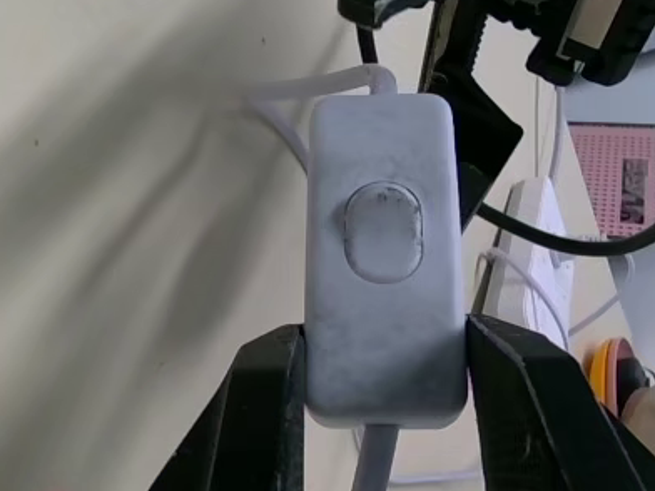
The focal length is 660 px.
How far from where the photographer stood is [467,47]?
7.28 inches

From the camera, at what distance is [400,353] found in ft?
0.308

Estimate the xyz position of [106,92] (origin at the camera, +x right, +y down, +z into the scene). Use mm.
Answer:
(-62, -42, 184)

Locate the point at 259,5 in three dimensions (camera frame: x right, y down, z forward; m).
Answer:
(-0.026, -0.091, 0.254)

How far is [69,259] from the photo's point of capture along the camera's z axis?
0.165 meters

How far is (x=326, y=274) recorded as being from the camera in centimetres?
9.8

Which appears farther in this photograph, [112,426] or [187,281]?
[187,281]

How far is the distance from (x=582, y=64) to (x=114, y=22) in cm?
13.1

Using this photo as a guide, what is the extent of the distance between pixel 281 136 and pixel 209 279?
72mm

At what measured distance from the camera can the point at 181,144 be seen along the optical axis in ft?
0.677

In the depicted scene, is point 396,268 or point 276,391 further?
point 396,268

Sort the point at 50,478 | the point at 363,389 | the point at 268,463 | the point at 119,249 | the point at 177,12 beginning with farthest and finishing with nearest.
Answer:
1. the point at 177,12
2. the point at 119,249
3. the point at 50,478
4. the point at 363,389
5. the point at 268,463

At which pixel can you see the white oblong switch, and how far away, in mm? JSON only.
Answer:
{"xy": [381, 266], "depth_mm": 96}

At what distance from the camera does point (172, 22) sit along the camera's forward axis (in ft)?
0.698

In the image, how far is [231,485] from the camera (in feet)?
0.210

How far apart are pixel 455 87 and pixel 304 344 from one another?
0.115 m

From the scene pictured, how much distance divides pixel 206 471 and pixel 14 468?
3.90 inches

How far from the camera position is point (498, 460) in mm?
80
